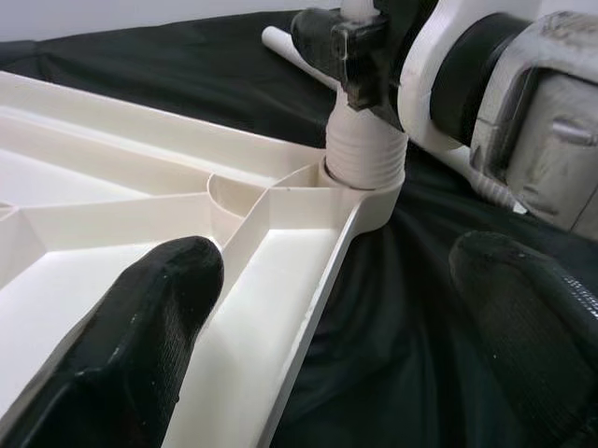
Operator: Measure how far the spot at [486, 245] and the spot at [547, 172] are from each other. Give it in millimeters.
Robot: That's roughly 29 millimeters.
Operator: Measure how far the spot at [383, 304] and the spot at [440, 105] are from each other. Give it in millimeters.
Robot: That's roughly 109 millimeters.
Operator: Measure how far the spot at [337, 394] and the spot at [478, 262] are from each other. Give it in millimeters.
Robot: That's roughly 101 millimeters.
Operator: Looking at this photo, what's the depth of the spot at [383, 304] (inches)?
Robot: 8 inches from the camera.
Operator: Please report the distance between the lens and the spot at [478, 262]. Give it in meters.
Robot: It's about 0.09 meters away.
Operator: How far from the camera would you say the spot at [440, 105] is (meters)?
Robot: About 0.12 meters.
